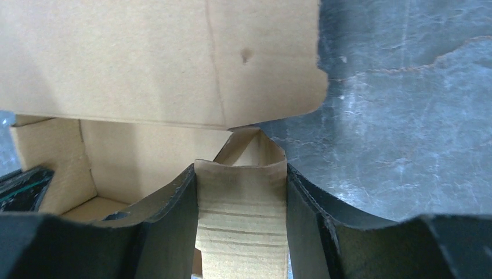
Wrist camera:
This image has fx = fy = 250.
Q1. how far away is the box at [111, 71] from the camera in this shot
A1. It's roughly 140 millimetres from the lens.

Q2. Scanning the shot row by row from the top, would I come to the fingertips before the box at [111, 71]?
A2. No.

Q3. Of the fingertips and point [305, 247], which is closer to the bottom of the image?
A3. Point [305, 247] is nearer the bottom of the image than the fingertips.

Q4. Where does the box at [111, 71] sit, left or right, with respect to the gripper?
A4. Left for the box at [111, 71].

